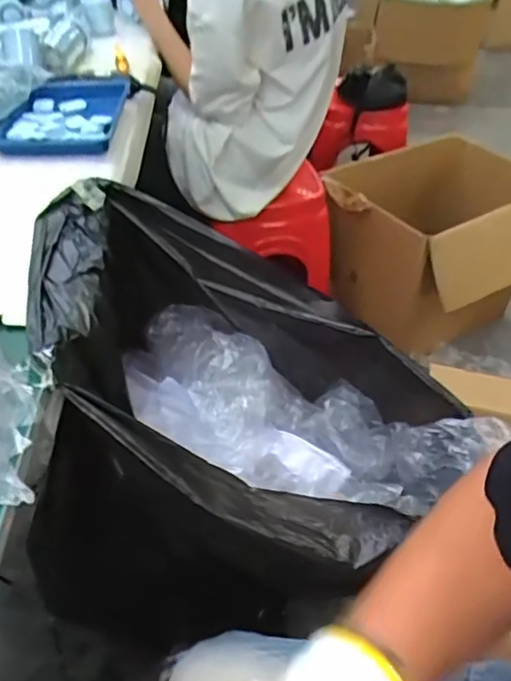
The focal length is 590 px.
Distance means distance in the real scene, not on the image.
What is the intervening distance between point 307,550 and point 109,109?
0.750 m

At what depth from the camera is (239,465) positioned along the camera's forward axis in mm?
677

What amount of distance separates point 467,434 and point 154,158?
875mm

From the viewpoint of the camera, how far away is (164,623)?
0.817 metres

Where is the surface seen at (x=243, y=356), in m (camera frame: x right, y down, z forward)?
(-0.015, 0.023, 0.776)

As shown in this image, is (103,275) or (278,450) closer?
(103,275)

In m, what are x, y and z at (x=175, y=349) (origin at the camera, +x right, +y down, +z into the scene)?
(-0.123, 0.016, 0.911)

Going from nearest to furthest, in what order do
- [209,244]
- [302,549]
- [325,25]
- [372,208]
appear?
1. [302,549]
2. [209,244]
3. [325,25]
4. [372,208]

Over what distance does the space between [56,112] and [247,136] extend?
39.6 centimetres

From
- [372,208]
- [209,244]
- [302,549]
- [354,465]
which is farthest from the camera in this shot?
[372,208]

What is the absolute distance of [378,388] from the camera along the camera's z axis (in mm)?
797

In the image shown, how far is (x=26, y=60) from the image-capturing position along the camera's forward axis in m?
0.962

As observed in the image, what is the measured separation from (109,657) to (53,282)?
0.679 m

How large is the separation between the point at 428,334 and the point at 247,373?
3.422ft

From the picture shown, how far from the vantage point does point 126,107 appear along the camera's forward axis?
99.0cm

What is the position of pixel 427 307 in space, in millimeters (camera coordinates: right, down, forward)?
(485, -88, 1666)

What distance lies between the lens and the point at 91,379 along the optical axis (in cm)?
57.5

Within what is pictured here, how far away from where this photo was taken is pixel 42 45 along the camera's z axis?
41.03 inches

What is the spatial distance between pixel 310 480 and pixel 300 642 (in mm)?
221

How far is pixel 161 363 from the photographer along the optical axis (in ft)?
2.896

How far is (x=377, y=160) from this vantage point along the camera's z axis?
166.1cm

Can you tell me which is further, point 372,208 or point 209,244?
point 372,208

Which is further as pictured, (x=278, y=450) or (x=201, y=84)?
(x=201, y=84)
